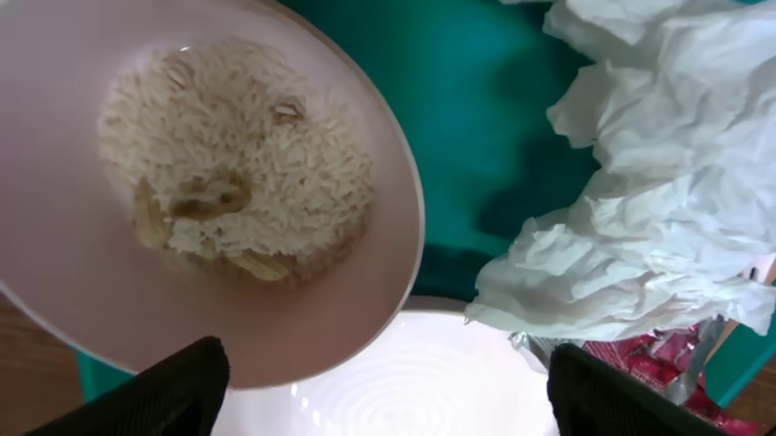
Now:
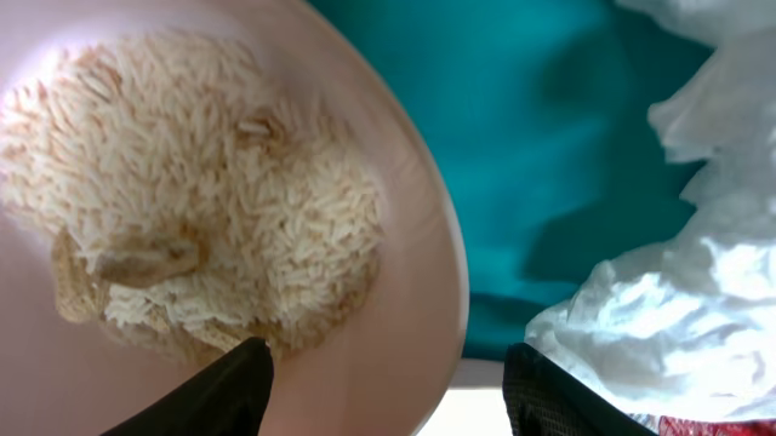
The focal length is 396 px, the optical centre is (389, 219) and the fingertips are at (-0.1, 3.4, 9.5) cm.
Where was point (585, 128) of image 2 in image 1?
[520, 121]
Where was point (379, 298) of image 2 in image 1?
[368, 243]
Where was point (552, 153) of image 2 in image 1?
[500, 140]
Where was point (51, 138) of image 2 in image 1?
[141, 112]
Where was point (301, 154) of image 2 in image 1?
[318, 131]
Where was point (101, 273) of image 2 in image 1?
[173, 210]
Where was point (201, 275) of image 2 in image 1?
[243, 215]
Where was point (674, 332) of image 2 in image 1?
[577, 268]
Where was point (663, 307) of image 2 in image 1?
[568, 249]
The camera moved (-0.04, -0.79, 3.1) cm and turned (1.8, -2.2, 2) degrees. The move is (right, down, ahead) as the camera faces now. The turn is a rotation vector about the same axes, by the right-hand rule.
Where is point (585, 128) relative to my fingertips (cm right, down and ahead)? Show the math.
In image 1: (520, 121)
Lens distortion: small
Corrected for the turn = (520, 121) rotated by (-1.8, 2.2, -2) degrees = (533, 128)
Parallax in x = 533 - 585 = -52 px
Pixels from centre = 533 - 389 = 144 px
Depth = (focal length · move right - pixels from centre · move ahead) / parallax = (396 · (-0.04) - 144 · 3.1) / (-52) = (-15.84 - 446.4) / (-52) = -462.24 / (-52) = 8.9 cm
Right of the camera = (x - centre x) · depth / focal length = (585 - 389) · 8.9 / 396 = 4.4 cm
Down from the camera = (y - centre y) · depth / focal length = (128 - 219) · 8.9 / 396 = -2.0 cm
From the fingertips = (right, down, depth) - fingertips = (4.4, -2.0, 8.9) - (-0.1, 3.4, 9.5) = (4.5, -5.4, -0.6) cm
Would the fingertips close on that exact spot? no
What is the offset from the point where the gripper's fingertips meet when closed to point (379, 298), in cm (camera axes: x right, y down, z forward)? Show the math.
In image 1: (368, 243)
Lens distortion: small
Corrected for the turn = (368, 243) rotated by (-1.8, 2.2, -2) degrees = (384, 256)
Parallax in y = 256 - 298 = -42 px
Pixels from centre = 256 - 219 = 37 px
Depth = (focal length · move down - pixels from centre · move ahead) / parallax = (396 · (-0.79) - 37 · 3.1) / (-42) = (-312.84 - 114.7) / (-42) = -427.54 / (-42) = 10.2 cm
Right of the camera = (x - centre x) · depth / focal length = (379 - 389) · 10.2 / 396 = -0.3 cm
Down from the camera = (y - centre y) · depth / focal length = (298 - 219) · 10.2 / 396 = 2.0 cm
From the fingertips = (right, down, depth) - fingertips = (-0.3, 2.0, 10.2) - (-0.1, 3.4, 9.5) = (-0.2, -1.4, 0.7) cm
Would the fingertips close on that exact spot? maybe
